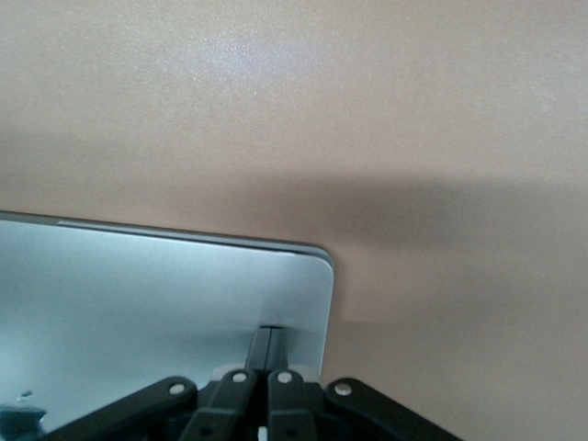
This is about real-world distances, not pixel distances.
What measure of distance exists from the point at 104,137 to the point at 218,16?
73 millimetres

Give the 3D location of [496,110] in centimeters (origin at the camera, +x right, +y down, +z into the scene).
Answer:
(8.7, -4.8, 15.3)

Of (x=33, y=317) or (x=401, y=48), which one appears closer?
(x=401, y=48)

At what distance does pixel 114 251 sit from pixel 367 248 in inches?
4.61

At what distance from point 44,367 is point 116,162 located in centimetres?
11.2

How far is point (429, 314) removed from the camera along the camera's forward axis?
176mm

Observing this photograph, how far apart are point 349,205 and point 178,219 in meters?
0.080

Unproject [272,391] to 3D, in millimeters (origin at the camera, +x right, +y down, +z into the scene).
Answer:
(-7, 53, 109)

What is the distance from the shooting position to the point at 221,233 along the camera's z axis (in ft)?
0.553

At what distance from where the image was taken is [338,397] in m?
0.105

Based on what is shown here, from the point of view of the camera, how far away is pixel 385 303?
17.5cm

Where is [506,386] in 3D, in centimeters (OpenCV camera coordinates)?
(11.1, 8.6, 18.5)

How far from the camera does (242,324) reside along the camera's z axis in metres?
0.169

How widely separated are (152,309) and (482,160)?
0.549 feet

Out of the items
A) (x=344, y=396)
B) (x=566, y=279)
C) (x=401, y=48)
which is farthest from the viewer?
(x=566, y=279)

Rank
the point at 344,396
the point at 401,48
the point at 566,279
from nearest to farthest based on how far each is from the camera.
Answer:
the point at 344,396 → the point at 401,48 → the point at 566,279

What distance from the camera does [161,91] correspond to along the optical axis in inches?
6.08

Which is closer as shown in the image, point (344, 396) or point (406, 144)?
point (344, 396)

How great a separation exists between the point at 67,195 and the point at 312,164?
0.380 ft

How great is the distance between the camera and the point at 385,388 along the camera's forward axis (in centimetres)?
18.6

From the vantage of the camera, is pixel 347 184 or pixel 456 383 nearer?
pixel 347 184

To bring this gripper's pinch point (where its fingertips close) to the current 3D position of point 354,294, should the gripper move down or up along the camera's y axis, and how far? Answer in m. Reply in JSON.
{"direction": "up", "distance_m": 0.024}

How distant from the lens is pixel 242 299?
0.544ft

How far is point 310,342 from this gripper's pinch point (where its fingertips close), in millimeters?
19

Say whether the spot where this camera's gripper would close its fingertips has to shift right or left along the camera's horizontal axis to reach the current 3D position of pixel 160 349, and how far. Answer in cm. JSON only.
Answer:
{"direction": "left", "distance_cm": 5.6}

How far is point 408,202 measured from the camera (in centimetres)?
16.3

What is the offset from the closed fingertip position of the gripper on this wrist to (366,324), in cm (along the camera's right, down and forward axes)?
(4.6, -0.8, 1.4)
